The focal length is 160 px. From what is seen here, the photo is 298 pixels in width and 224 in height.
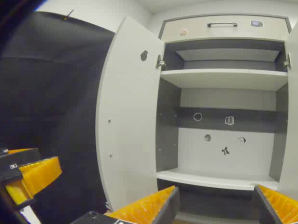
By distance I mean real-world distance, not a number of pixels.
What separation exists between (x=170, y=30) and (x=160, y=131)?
482mm

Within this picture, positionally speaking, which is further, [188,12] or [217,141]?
[188,12]

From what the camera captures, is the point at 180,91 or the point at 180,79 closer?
the point at 180,79

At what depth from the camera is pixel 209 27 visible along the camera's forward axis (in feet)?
1.614

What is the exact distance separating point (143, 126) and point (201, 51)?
0.453 meters

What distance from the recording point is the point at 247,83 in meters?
0.527

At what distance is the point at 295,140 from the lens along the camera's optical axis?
265mm

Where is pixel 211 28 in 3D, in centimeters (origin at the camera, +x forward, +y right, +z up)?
(48.7, 19.7, 37.4)

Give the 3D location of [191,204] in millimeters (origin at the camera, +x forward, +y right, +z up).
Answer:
(589, 158, -487)

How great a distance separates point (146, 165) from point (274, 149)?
0.556 metres

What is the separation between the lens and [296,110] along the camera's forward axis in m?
0.277

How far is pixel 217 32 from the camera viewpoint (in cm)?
47.2

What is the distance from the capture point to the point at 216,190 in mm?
663

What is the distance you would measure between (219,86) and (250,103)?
179 mm

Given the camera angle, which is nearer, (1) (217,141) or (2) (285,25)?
(2) (285,25)

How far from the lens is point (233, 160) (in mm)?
631

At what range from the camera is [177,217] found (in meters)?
0.494

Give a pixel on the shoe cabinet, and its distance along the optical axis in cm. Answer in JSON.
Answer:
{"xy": [223, 81], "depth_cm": 57.0}
